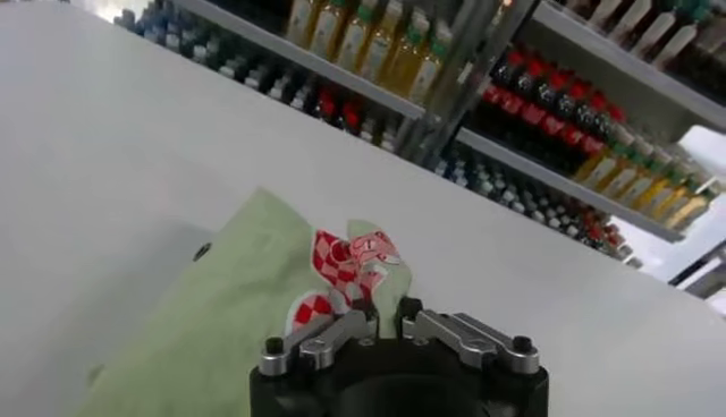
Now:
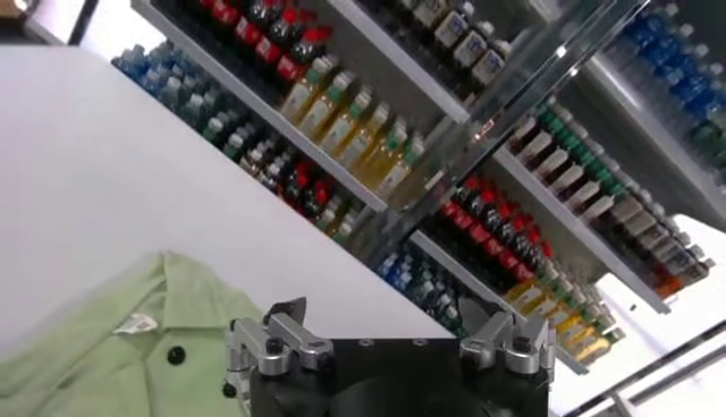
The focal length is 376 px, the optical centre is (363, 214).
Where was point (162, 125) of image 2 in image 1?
[158, 63]
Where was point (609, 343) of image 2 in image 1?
[706, 201]
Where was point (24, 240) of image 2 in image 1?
[37, 194]
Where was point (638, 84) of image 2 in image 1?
out of view
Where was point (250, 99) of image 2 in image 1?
[251, 32]
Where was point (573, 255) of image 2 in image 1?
[646, 116]
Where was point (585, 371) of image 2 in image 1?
[680, 237]
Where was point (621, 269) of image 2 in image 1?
[713, 111]
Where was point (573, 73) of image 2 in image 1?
out of view
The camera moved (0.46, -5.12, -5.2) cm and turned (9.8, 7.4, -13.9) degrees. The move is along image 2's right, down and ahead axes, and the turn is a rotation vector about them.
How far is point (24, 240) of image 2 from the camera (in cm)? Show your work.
Same point in image 1: (37, 194)
Lens distortion: small
With the camera's turn undone = (37, 194) rotated by (-9.8, -7.4, 13.9) degrees = (-45, 166)
Disparity in y = 166 - 240 = -74 px
Pixels from centre = 166 - 214 = -48 px
Depth = (focal length × move down - pixels from centre × move ahead) / disparity = (376 × (-5.12) - (-48) × (-5.2)) / (-74) = (-1925.12 - 249.6) / (-74) = -2174.72 / (-74) = 29.4 cm
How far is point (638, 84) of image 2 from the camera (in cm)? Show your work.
Same point in image 1: out of view, so can't triangulate
Estimated depth ≈ 106.1 cm
